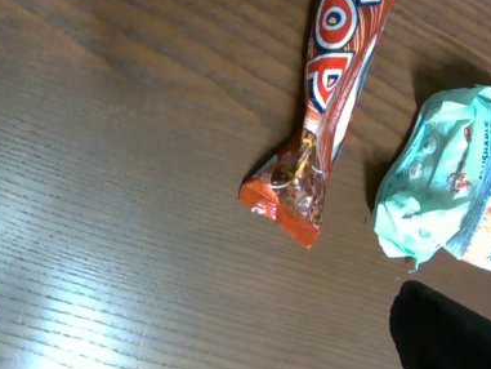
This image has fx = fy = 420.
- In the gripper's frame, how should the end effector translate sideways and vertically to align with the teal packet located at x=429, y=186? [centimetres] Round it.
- Go 14 cm to the right and 5 cm down.
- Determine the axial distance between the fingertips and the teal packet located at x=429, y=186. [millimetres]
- 139 mm in the pointing direction.
